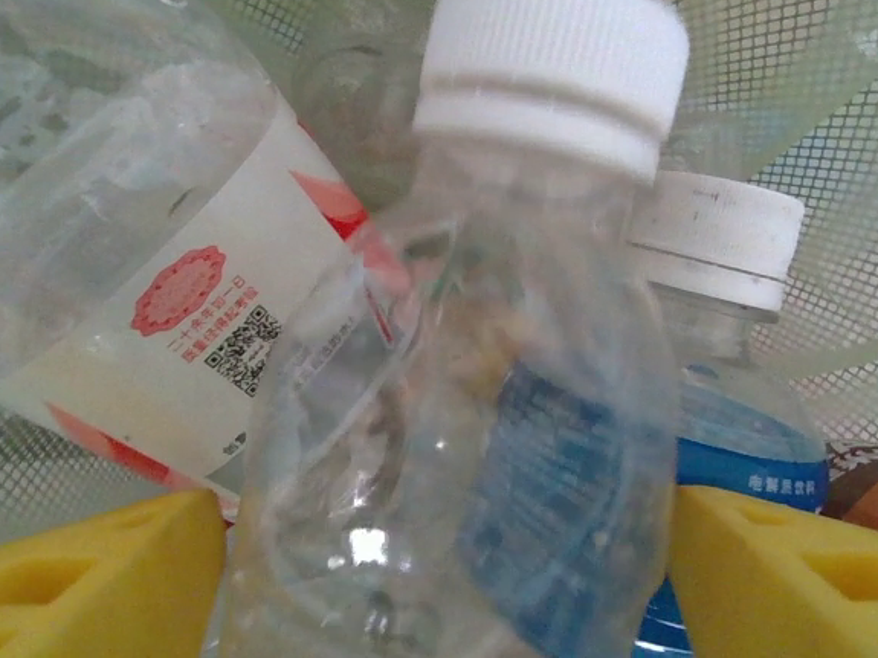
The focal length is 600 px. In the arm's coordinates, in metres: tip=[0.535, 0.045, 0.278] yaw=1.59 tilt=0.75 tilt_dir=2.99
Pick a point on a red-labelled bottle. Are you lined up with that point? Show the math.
Red-labelled bottle: at (159, 292)
Going straight down, the gripper lands at: (445, 520)
Offset right in the picture ~ -0.039 m
Offset up in the picture ~ 0.030 m
Picture right, in the arm's axes = (cos(yaw), sin(yaw)) = (cos(1.59), sin(1.59)) = (-0.019, 1.000)
Picture up, in the arm's axes = (-sin(yaw), cos(yaw)) = (-1.000, -0.019)
Move = offset right * picture right + offset up * picture up = -0.039 * (-0.019, 1.000) + 0.030 * (-1.000, -0.019) = (-0.029, -0.040) m
Goal = tip + move = (0.535, 0.045) + (-0.029, -0.040) = (0.506, 0.005) m
Distance to move = sqrt((-0.029)**2 + (-0.040)**2) = 0.049 m
Lined up (within 0.02 m)? 0.049 >= 0.02, so no
